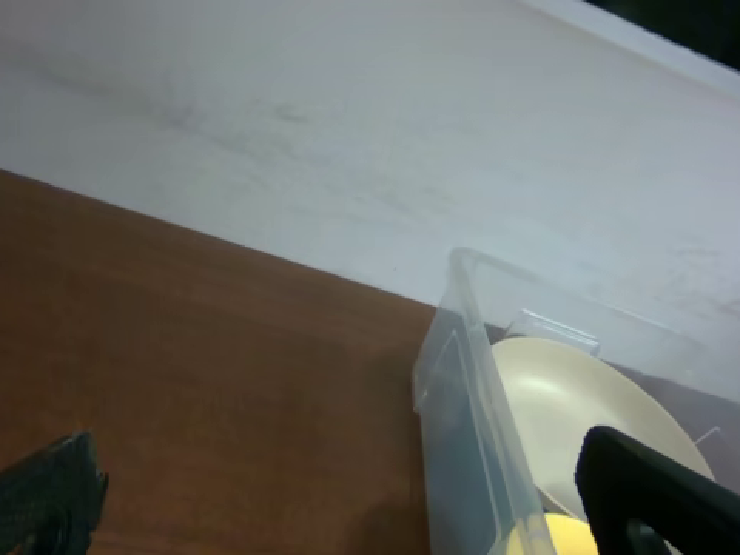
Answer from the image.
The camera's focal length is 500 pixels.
Q1. In gripper-forward terms, how far away is the container @ x=503, y=302 from the tips? Answer in m.
A1. 0.366m

Q2. What's the lateral misalignment of the container @ x=503, y=302 relative to the jaws? Answer in m.
A2. right: 0.156m

